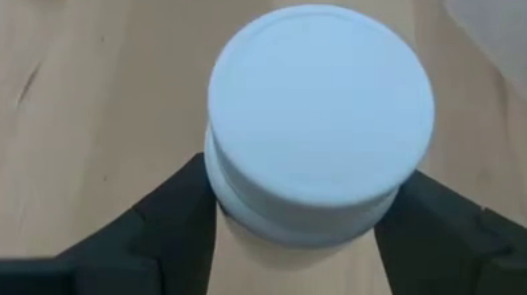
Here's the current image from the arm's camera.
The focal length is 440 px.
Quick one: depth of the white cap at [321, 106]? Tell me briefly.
Approximately 0.072 m.
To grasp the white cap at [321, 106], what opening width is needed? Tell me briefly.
Roughly 0.036 m.
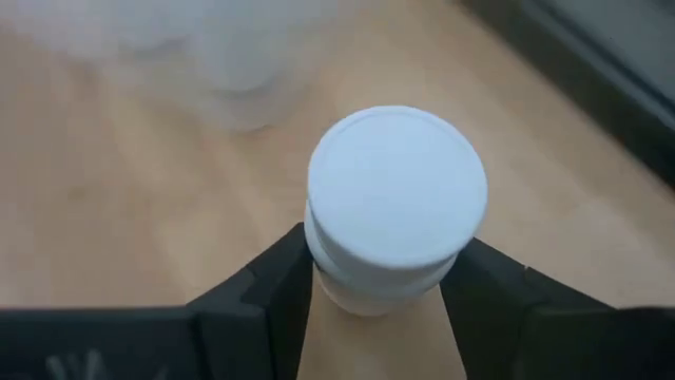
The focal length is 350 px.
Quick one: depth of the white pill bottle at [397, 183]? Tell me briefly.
Approximately 0.072 m.
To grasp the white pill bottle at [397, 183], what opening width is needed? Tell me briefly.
Roughly 0.044 m.
